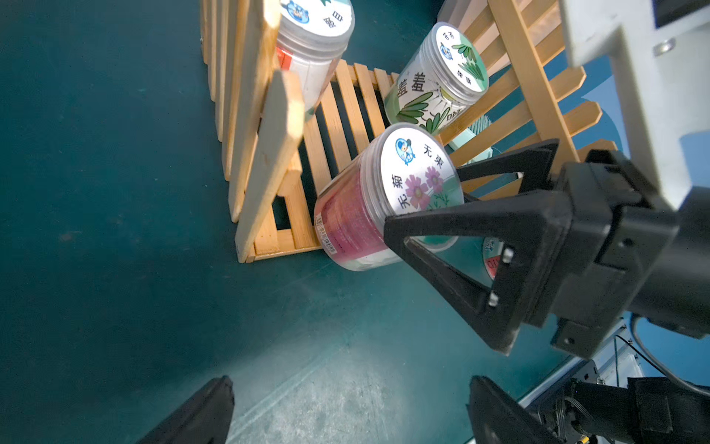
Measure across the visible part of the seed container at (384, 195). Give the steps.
Actual size ≈ 11.2 cm
Opposite edges: (327, 252), (443, 148)
Size in pixels = √((443 - 327)² + (252 - 148)²) = 156 px
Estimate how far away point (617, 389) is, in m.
0.332
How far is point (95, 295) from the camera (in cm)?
16.2
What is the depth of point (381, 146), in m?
0.151
